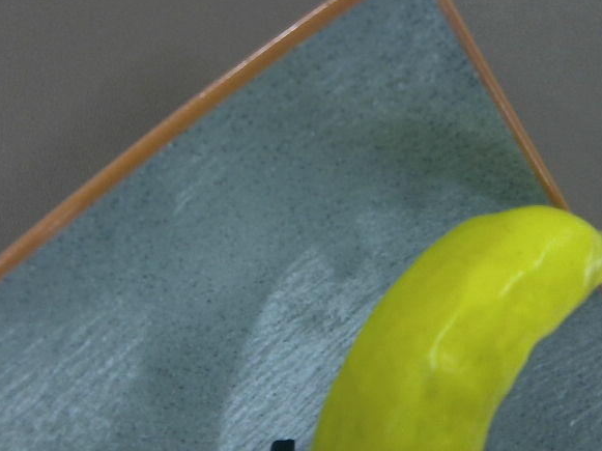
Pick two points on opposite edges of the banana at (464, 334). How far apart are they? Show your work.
Real size ≈ 4.8 cm
Endpoints: (403, 276), (513, 382)
Size in pixels = sqrt((513 - 403)^2 + (382 - 276)^2) = 153 px
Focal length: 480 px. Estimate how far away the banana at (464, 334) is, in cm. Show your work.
Distance from the camera = focal length * real size / size in pixels = 480 * 4.8 / 153 = 15.1 cm
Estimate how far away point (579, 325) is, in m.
0.18
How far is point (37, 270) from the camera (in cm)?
12.2
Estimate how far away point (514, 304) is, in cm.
14.7
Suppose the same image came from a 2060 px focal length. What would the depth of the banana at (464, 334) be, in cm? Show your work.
Distance from the camera = focal length * real size / size in pixels = 2060 * 4.8 / 153 = 64.6 cm
